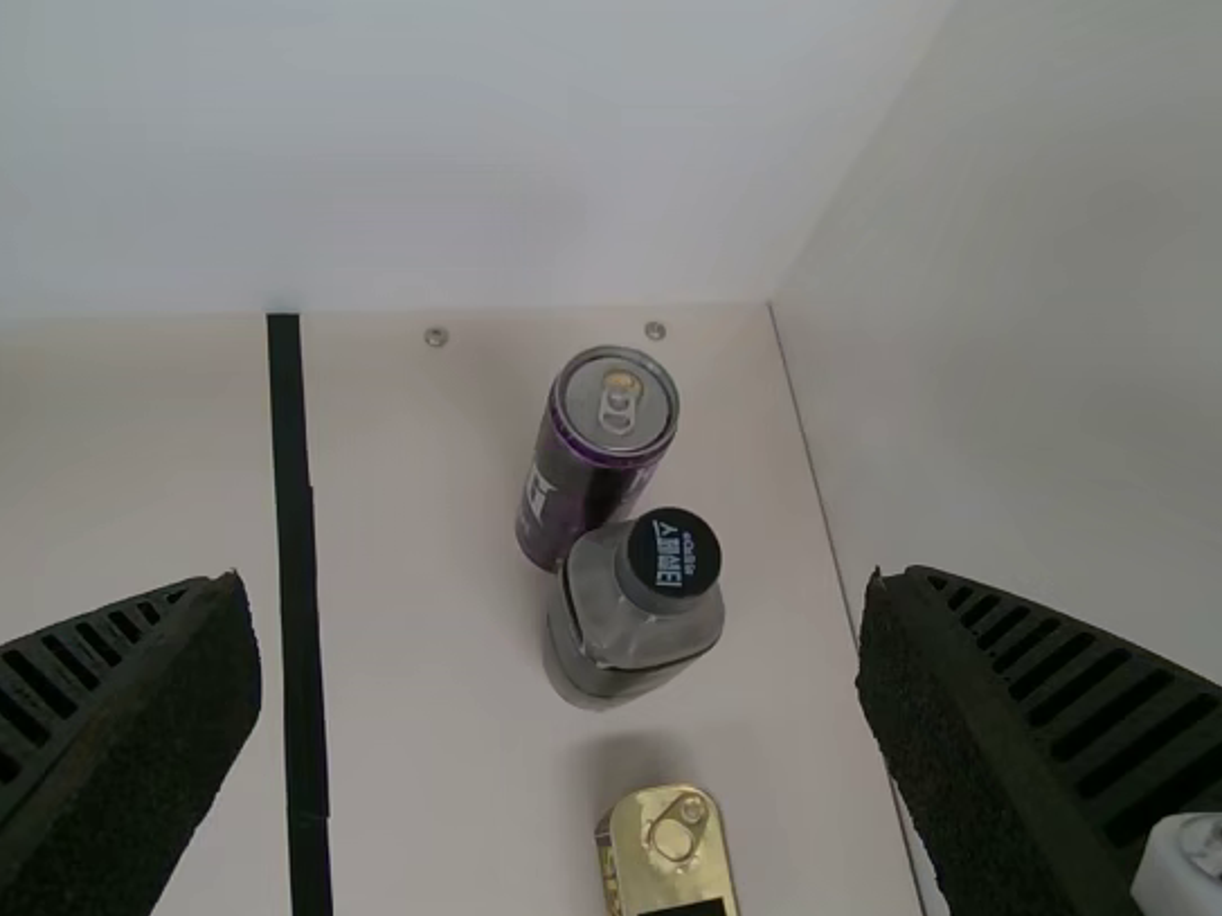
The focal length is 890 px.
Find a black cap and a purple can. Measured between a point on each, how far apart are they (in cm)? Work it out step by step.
Black cap: pixel (674, 550), depth ≈ 34.3 cm
Purple can: pixel (608, 426), depth ≈ 37.2 cm
Offset in the image plane ≈ 5.8 cm
Depth offset = 37.2 - 34.3 = 2.9 cm
Straight-line distance = sqrt(offset in the image plane^2 + depth offset^2) = sqrt(5.8^2 + 2.9^2) = 6.5 cm
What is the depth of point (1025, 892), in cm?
7.2
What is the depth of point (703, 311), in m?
0.593
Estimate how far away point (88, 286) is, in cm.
47.9
